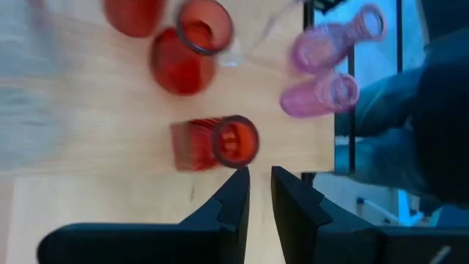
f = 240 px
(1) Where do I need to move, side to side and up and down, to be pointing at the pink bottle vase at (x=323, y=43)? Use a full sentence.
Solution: Aiming the tool tip at the pink bottle vase at (x=323, y=43) without moving forward requires 91 mm right and 61 mm up.
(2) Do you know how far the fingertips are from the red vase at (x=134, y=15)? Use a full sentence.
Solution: The gap between the jaw tips and the red vase at (x=134, y=15) is about 189 mm.
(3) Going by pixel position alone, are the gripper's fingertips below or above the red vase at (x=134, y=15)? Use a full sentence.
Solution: In the photo, the gripper's fingertips are below the red vase at (x=134, y=15).
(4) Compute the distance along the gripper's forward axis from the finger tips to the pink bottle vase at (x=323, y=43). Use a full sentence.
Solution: The axial distance from the jaws to the pink bottle vase at (x=323, y=43) is 199 mm.
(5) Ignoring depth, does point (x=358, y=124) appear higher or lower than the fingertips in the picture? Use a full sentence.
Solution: Point (x=358, y=124) is higher in the picture.
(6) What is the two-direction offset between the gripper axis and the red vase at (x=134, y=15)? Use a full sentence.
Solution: Aligning the claw with the red vase at (x=134, y=15) in gripper coordinates takes 101 mm left and 83 mm up.
